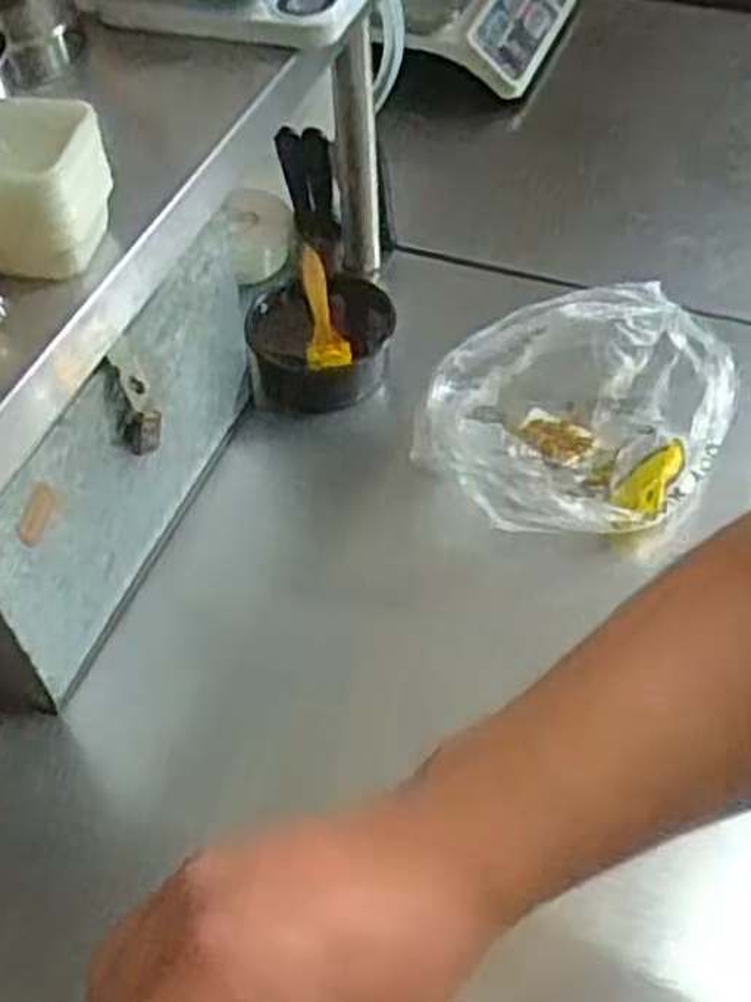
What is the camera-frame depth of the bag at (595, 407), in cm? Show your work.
Opposite edges: (422, 410), (734, 410)
Real size across the line of sight ≈ 26.1 cm
Apparent size = 734 - 422 = 312 px
Focal length ≈ 1010 px
Distance = focal length · real size / apparent size = 1010 · 26.1 / 312 = 84.5 cm
